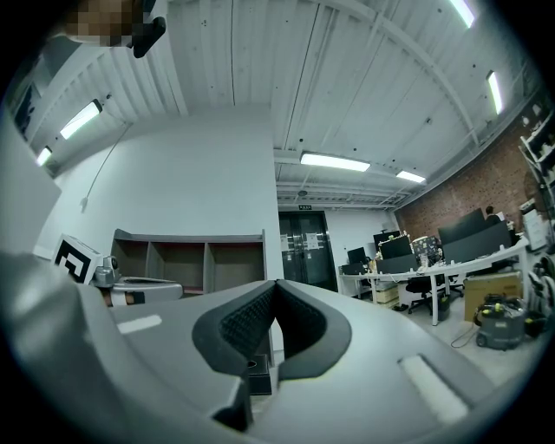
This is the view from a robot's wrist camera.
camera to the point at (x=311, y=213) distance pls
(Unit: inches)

148.8

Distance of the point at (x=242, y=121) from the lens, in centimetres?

109.2

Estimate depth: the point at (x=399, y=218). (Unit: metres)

3.629

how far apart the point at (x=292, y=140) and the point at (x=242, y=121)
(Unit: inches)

36.8

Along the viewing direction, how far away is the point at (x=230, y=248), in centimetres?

64.6

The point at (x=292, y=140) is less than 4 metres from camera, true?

yes

